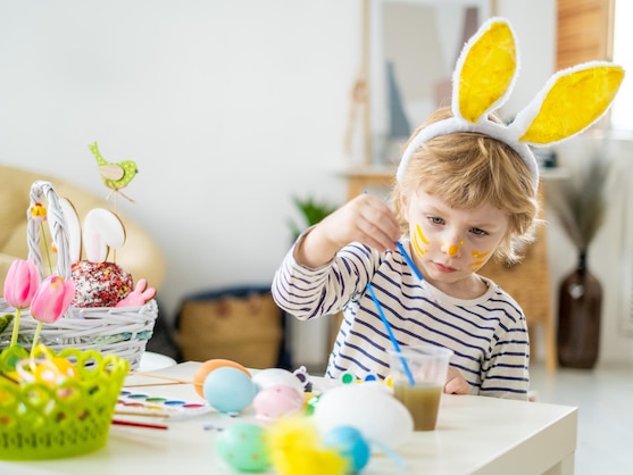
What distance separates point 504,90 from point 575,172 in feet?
10.7

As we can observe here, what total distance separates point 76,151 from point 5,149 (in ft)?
0.93

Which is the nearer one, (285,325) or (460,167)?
(460,167)

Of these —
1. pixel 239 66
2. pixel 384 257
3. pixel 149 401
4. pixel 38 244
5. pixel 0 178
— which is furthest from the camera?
pixel 239 66

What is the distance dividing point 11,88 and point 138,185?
2.12ft

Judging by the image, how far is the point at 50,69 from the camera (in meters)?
3.74

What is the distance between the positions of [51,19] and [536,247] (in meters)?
2.36

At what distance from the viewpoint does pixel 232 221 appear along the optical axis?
4.04 meters

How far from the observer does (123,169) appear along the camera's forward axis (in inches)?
57.4

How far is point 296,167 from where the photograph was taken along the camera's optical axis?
4110 mm

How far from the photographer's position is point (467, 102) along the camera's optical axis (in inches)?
51.9

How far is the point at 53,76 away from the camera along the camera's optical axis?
3746mm

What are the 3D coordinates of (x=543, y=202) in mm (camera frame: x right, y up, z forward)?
(1083, 165, 4307)

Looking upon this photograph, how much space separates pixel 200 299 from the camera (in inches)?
149

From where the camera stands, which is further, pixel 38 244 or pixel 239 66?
pixel 239 66

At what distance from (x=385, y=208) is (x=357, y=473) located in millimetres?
439

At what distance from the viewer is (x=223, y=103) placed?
4.00 meters

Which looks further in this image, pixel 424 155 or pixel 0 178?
pixel 0 178

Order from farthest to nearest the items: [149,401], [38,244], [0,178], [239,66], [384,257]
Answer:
[239,66], [0,178], [384,257], [38,244], [149,401]

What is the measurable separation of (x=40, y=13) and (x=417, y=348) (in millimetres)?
3173

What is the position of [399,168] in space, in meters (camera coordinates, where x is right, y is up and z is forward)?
(0.14, 0.12, 1.52)

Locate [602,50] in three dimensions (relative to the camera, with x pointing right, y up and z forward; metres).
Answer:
(1.41, 0.92, 4.45)

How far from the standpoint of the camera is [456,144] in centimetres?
139
